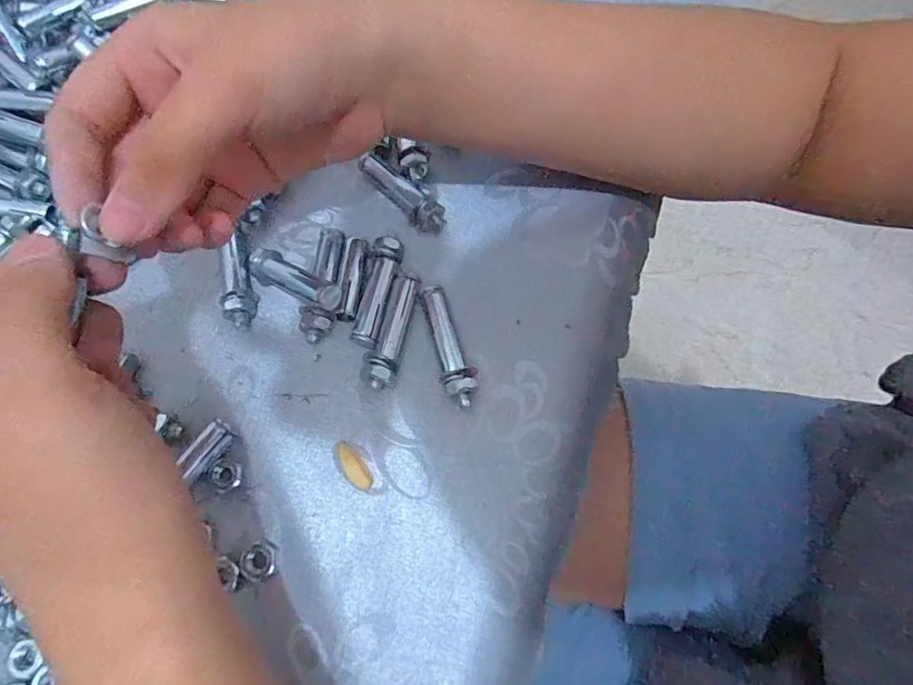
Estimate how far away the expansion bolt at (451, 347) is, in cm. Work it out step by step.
Opposite edges: (423, 288), (470, 406)
Real span ≈ 5.4 cm
Span in the image = √((470 - 423)² + (406 - 288)²) = 127 px
Focal length ≈ 540 px
Depth = focal length · real span / span in the image = 540 · 5.4 / 127 = 23.0 cm
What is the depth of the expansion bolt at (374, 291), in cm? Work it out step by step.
Opposite edges: (390, 237), (365, 345)
Real span ≈ 5.0 cm
Span in the image = √((390 - 365)² + (345 - 237)²) = 111 px
Depth = focal length · real span / span in the image = 540 · 5.0 / 111 = 24.3 cm
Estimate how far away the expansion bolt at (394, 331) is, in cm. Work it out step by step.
Opposite edges: (408, 276), (375, 388)
Real span ≈ 5.1 cm
Span in the image = √((408 - 375)² + (388 - 276)²) = 117 px
Depth = focal length · real span / span in the image = 540 · 5.1 / 117 = 23.5 cm
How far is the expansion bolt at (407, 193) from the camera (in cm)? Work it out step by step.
Opposite edges: (365, 154), (441, 230)
Real span ≈ 5.2 cm
Span in the image = √((441 - 365)² + (230 - 154)²) = 107 px
Depth = focal length · real span / span in the image = 540 · 5.2 / 107 = 26.2 cm
